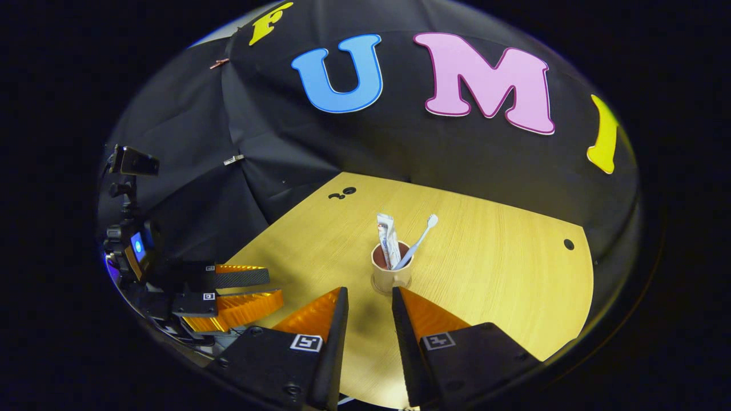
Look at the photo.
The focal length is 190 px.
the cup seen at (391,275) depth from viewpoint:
292 millimeters
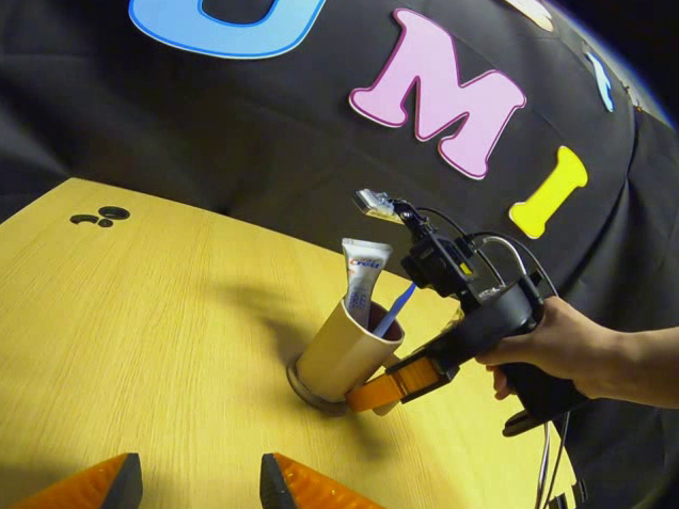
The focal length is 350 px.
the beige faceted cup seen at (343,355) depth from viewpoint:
322 millimeters
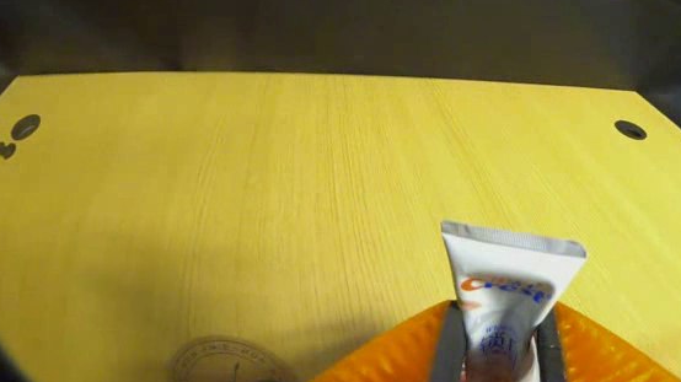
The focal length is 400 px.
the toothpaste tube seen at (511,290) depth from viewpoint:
118 millimeters
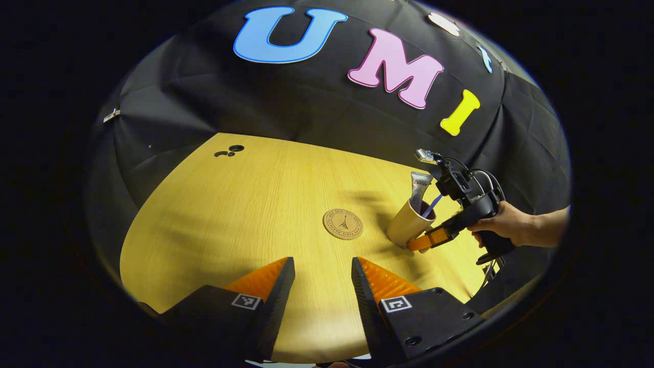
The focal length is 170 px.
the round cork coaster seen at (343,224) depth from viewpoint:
349 millimeters
